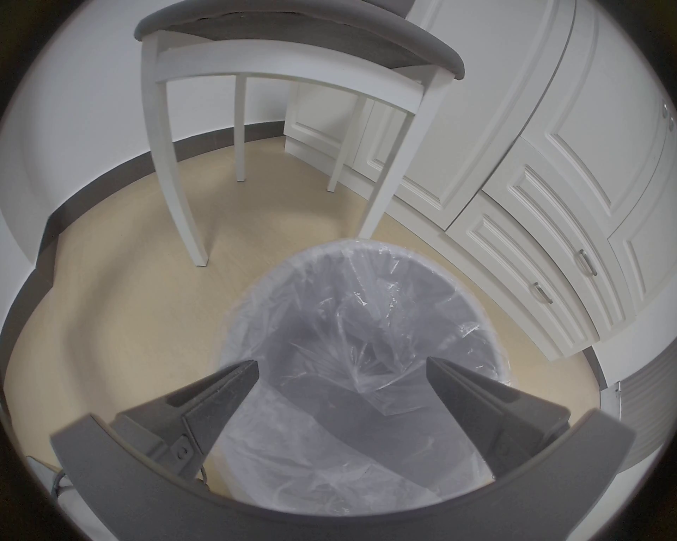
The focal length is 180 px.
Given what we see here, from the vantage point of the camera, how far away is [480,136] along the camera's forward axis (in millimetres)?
328

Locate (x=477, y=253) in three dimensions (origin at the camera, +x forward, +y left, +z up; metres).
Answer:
(0.506, -0.454, 0.058)

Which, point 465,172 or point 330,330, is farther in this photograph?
point 465,172

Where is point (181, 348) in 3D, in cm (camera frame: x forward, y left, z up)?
(25.0, 28.3, -13.9)

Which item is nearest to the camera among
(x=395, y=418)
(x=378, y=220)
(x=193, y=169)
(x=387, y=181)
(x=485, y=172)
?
(x=395, y=418)

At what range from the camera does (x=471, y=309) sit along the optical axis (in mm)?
150

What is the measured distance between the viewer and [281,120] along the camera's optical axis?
819mm

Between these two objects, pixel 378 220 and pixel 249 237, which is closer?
pixel 378 220

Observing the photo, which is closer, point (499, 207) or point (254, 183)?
point (499, 207)

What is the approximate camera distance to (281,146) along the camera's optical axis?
81.0 cm

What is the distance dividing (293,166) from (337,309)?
0.738 m

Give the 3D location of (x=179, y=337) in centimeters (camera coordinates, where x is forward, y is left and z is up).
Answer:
(25.9, 29.2, -12.3)

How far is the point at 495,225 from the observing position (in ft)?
1.399

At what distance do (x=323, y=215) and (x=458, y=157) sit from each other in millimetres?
428

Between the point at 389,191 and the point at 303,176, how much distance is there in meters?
0.526

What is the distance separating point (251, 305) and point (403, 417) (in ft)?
0.666

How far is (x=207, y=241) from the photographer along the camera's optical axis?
38.8 cm

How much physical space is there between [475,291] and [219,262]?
785 millimetres

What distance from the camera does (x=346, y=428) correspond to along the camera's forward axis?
0.174 m

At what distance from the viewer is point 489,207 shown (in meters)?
0.414

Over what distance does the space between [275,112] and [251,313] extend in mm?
1130

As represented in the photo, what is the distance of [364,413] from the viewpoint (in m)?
0.185

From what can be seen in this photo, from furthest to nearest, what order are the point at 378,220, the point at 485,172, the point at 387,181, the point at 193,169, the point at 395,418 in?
the point at 193,169
the point at 485,172
the point at 378,220
the point at 387,181
the point at 395,418
